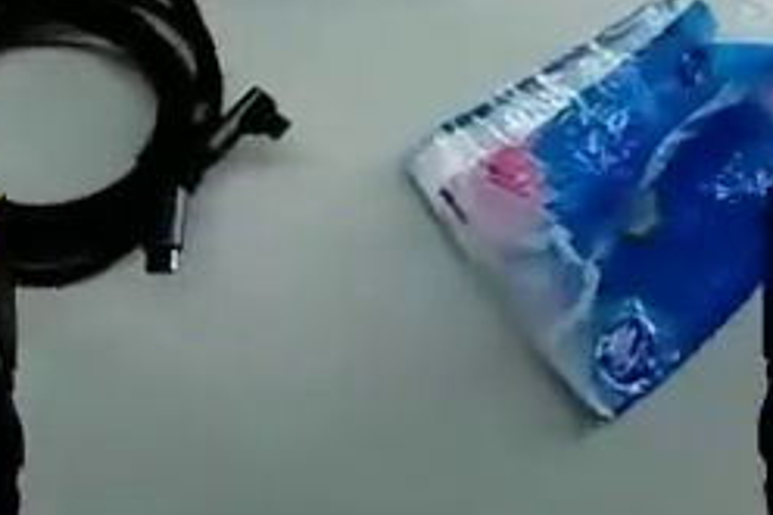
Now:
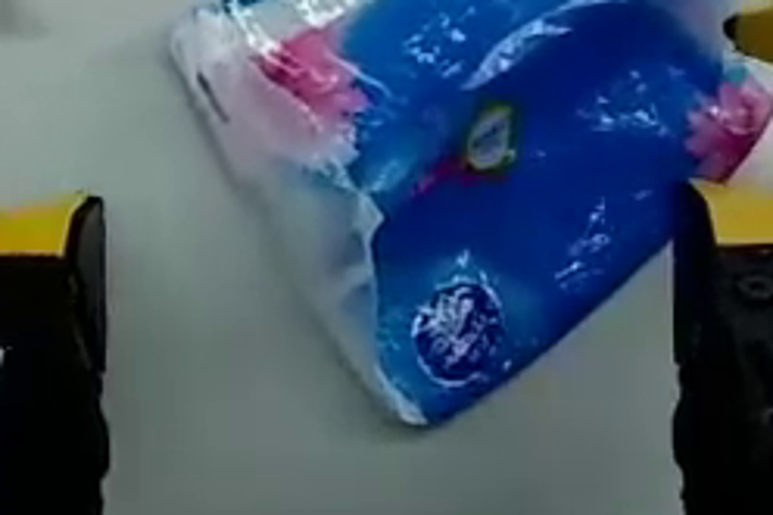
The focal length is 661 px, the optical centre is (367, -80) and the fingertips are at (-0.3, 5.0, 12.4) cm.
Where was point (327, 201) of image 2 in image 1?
[554, 272]
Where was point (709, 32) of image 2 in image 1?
out of view
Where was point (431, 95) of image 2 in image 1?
[616, 194]
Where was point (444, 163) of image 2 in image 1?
[619, 237]
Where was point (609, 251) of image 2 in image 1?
[728, 286]
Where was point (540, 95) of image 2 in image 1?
[679, 179]
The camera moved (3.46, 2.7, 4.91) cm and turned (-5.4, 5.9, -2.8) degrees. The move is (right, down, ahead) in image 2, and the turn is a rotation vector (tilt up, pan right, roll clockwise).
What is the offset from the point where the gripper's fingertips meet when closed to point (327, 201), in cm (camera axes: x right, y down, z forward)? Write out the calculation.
Same point in image 1: (554, 272)
Lens distortion: too large to triangulate
Depth by eye: about 11.3 cm
Right of the camera: about -0.7 cm
Down from the camera: about 5.1 cm
Offset = (right, down, depth) - fingertips = (-0.7, 5.1, 11.3) - (-0.3, 5.0, 12.4) = (-0.4, 0.1, -1.1) cm
Would the fingertips close on that exact spot? yes
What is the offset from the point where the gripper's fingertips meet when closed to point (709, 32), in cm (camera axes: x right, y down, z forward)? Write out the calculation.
Same point in image 1: out of view, so can't triangulate
Depth by eye: about 16.1 cm
Right of the camera: about 9.3 cm
Down from the camera: about 3.1 cm
Offset = (right, down, depth) - fingertips = (9.3, 3.1, 16.1) - (-0.3, 5.0, 12.4) = (9.6, -1.9, 3.7) cm
Would the fingertips close on that exact spot? no
